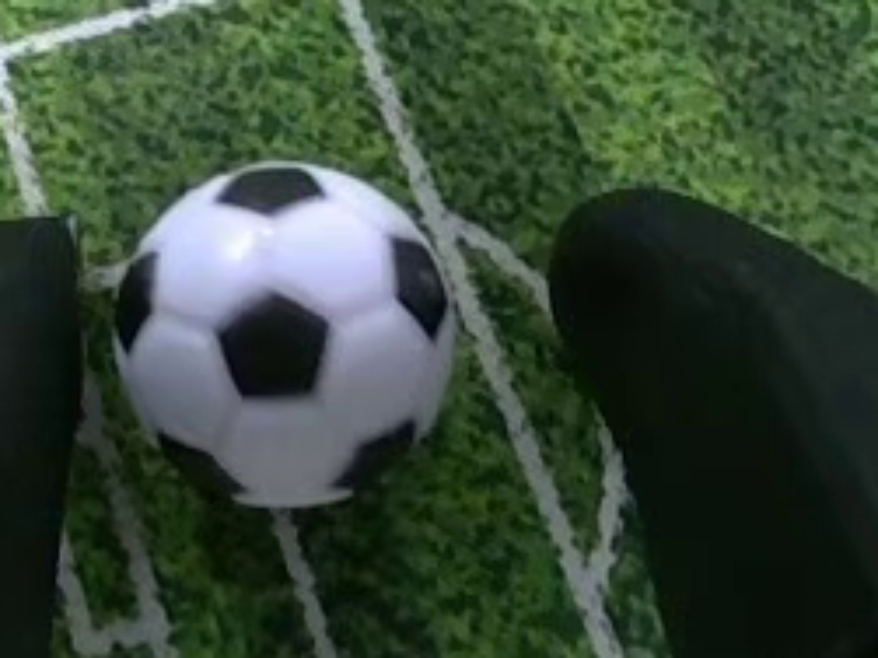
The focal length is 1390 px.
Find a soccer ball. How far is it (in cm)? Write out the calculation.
Location: (281, 341)
Opposite edges: (180, 199), (390, 462)
Size in the image = √((390 − 180)² + (462 − 199)²) = 337 px
Real size ≈ 2.2 cm
Distance from the camera = focal length × real size / size in the image = 1390 × 2.2 / 337 = 9.1 cm
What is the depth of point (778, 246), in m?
0.08
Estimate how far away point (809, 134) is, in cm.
11.8
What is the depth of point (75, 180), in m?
0.12
